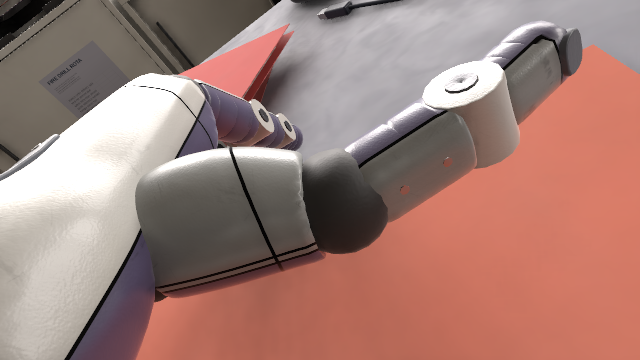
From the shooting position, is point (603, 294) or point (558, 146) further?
point (558, 146)

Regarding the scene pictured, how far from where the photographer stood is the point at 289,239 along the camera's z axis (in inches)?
3.41

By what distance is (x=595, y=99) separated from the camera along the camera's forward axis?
0.158 meters

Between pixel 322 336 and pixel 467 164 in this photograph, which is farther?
pixel 322 336

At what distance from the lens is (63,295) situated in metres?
0.070

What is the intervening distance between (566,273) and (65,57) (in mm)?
1584

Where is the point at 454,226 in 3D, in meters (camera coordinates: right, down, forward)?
(0.046, 0.016, 0.152)

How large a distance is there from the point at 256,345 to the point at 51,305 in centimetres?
10.5

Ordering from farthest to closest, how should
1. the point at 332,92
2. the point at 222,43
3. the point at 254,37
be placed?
the point at 222,43 > the point at 254,37 > the point at 332,92

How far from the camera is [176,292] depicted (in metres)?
0.092

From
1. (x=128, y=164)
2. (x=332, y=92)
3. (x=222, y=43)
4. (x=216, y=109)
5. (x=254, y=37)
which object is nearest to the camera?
(x=128, y=164)

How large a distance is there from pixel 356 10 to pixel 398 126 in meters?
0.334

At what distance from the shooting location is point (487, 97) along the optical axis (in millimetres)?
86

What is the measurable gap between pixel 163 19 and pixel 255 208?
1573 millimetres

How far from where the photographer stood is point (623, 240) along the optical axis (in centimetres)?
11.9

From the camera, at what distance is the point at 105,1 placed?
53.19 inches

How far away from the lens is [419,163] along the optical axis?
0.088 meters

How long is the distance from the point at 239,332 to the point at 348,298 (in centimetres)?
4.8

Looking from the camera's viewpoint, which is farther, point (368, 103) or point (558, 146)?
point (368, 103)

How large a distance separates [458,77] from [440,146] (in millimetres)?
17

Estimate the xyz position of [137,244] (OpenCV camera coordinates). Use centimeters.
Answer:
(-3.5, 1.2, 8.4)

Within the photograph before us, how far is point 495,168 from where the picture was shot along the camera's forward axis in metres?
0.160

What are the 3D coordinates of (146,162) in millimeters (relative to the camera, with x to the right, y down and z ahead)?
(-39, -4, 99)
